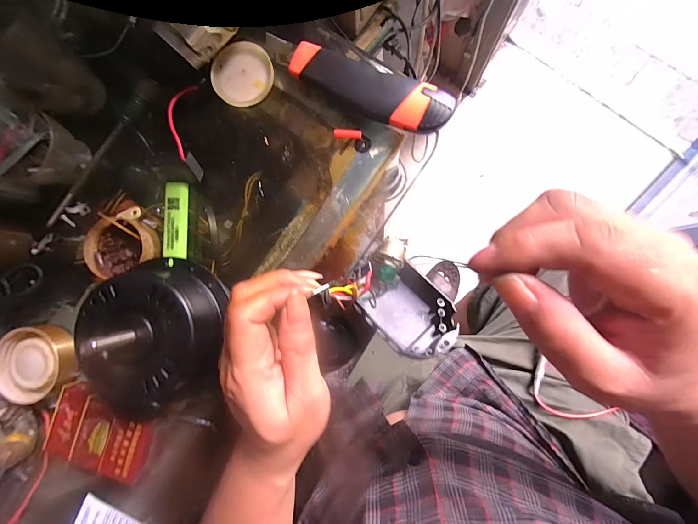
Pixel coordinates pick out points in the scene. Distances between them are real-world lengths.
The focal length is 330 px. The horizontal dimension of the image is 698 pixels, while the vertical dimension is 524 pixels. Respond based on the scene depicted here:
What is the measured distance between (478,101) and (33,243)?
122.2 centimetres

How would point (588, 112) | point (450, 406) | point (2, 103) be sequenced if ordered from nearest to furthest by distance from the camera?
point (2, 103) < point (450, 406) < point (588, 112)

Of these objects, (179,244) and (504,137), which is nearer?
(179,244)

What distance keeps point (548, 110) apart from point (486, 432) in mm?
1129

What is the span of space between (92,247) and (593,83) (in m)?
1.656

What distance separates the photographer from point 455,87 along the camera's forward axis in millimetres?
1116

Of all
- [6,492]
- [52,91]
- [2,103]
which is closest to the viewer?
[2,103]

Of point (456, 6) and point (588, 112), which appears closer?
point (456, 6)

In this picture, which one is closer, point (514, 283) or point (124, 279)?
point (514, 283)

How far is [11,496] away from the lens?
303 millimetres

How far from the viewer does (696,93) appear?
122.1cm

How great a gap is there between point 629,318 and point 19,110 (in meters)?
0.418

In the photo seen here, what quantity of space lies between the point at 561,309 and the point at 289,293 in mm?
143

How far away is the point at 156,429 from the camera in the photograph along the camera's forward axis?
0.277 m

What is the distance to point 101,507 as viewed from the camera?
0.971 feet

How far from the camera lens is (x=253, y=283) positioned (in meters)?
0.217

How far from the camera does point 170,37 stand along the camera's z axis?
266 mm

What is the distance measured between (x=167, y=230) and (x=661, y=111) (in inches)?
67.52

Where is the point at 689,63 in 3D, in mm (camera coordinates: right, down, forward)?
(1283, -747, 1234)

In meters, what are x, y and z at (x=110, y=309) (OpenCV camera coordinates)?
(-0.161, 0.032, 0.221)

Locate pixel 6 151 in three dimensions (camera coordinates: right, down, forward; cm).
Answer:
(-26.9, -8.7, 25.8)

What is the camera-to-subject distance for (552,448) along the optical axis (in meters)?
0.400

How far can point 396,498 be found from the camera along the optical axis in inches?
10.59
